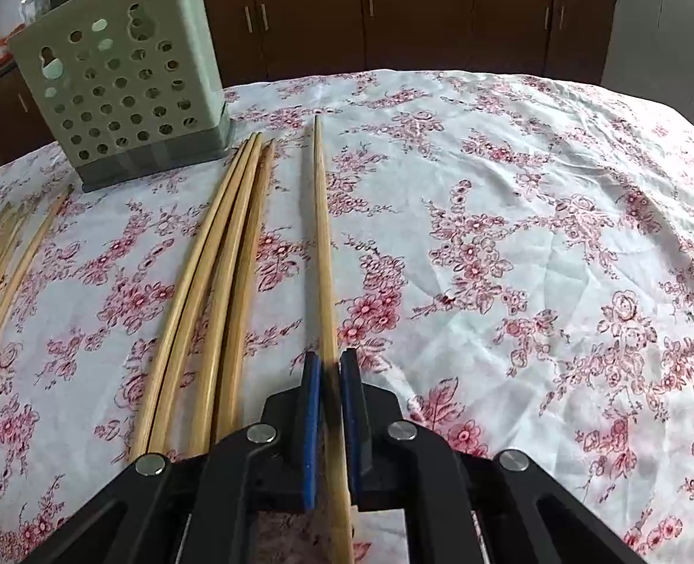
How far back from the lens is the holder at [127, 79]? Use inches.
Close to 6.6 inches.
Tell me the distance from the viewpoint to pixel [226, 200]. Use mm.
Estimated at 188 millimetres.
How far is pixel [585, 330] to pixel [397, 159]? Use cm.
Roughly 14.8 centimetres.
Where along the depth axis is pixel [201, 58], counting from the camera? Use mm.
About 175 millimetres.
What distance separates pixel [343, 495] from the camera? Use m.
0.102 metres.
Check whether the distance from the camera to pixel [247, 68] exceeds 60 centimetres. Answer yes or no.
Yes.
